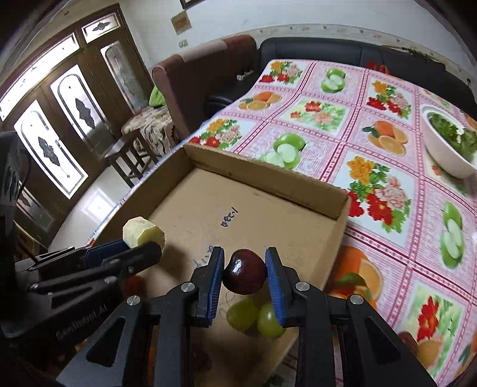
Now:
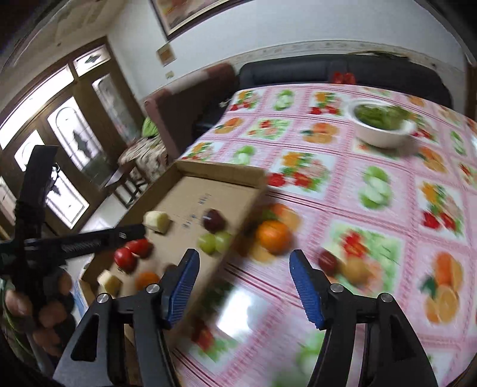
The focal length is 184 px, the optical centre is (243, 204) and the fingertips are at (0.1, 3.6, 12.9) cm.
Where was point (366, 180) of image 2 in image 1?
[444, 222]
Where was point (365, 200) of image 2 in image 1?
[443, 252]
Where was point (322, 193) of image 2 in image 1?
[404, 236]
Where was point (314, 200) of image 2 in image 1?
[395, 247]
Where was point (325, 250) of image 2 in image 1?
[405, 329]
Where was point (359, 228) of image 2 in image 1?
[438, 295]
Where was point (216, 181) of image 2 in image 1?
[249, 187]
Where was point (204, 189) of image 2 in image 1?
[228, 198]
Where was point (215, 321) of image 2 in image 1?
out of view
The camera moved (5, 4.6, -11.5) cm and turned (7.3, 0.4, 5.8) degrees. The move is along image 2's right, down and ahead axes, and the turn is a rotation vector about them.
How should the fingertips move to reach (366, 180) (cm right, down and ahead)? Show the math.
Match in image 1: (444, 222)
Lens distortion: too large to triangulate
Depth by eye ≈ 22.2 cm
Right of the camera ≈ 17.8 cm
Down from the camera ≈ -3.5 cm
Offset = (right, down, depth) − fingertips = (17.8, -3.5, 22.2) − (0.1, 3.6, 12.9) = (17.7, -7.1, 9.3) cm
Between the fingers? no
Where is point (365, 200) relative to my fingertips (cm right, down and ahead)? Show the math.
Match in image 1: (443, 252)
Lens distortion: too large to triangulate
Depth by eye ≈ 20.4 cm
Right of the camera ≈ 16.0 cm
Down from the camera ≈ -0.6 cm
Offset = (right, down, depth) − fingertips = (16.0, -0.6, 20.4) − (0.1, 3.6, 12.9) = (15.9, -4.2, 7.5) cm
Between the fingers? no
